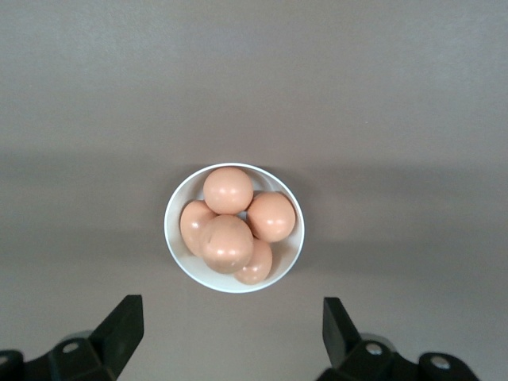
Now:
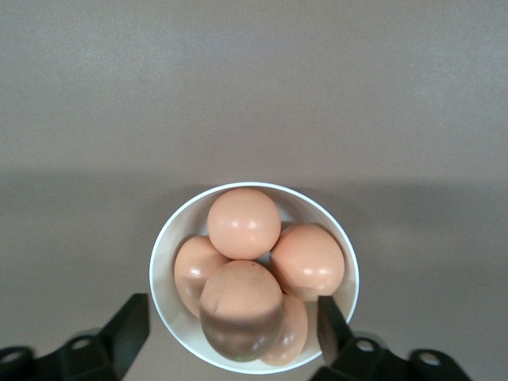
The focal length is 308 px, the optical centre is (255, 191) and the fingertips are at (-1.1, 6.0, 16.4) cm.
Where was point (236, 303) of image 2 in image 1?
[221, 238]
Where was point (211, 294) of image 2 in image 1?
[206, 235]
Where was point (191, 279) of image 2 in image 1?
[192, 229]
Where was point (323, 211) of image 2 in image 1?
[280, 183]
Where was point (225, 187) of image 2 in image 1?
[214, 166]
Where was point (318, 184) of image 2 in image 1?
[281, 164]
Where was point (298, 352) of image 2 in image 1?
[264, 277]
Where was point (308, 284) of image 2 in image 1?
[270, 230]
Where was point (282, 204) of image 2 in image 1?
[255, 178]
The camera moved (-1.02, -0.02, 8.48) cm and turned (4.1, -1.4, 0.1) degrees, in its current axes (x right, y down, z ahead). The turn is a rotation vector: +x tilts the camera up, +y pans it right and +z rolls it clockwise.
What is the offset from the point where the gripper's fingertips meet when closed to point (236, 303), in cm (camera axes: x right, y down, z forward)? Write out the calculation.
In image 1: (221, 238)
Lens distortion: small
With the camera's turn undone = (221, 238) rotated by (-4.1, 1.4, -0.1) degrees = (228, 261)
Shift in y = 261 - 303 = -42 px
Pixels from centre = 261 - 191 = 70 px
Depth = (focal length * move down - pixels from centre * move ahead) / shift = (308 * (-0.02) - 70 * 8.48) / (-42) = (-6.16 - 593.6) / (-42) = -599.76 / (-42) = 14.3 cm
Right of the camera = (x - centre x) * depth / focal length = (236 - 255) * 14.3 / 308 = -0.9 cm
Down from the camera = (y - centre y) * depth / focal length = (303 - 191) * 14.3 / 308 = 5.2 cm
From the fingertips = (right, down, depth) - fingertips = (-0.9, 5.2, 14.3) - (-1.1, 6.0, 16.4) = (0.2, -0.8, -2.1) cm
Would closing now pinch that exact spot? yes
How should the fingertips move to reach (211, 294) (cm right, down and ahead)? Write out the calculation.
In image 1: (206, 235)
Lens distortion: small
With the camera's turn undone = (206, 235) rotated by (-4.1, 1.4, -0.1) degrees = (213, 258)
Shift in y = 258 - 294 = -36 px
Pixels from centre = 258 - 191 = 67 px
Depth = (focal length * move down - pixels from centre * move ahead) / shift = (308 * (-0.02) - 67 * 8.48) / (-36) = (-6.16 - 568.16) / (-36) = -574.32 / (-36) = 16.0 cm
Right of the camera = (x - centre x) * depth / focal length = (211 - 255) * 16.0 / 308 = -2.3 cm
Down from the camera = (y - centre y) * depth / focal length = (294 - 191) * 16.0 / 308 = 5.4 cm
From the fingertips = (right, down, depth) - fingertips = (-2.3, 5.4, 16.0) - (-1.1, 6.0, 16.4) = (-1.2, -0.6, -0.4) cm
Would closing now pinch that exact spot? yes
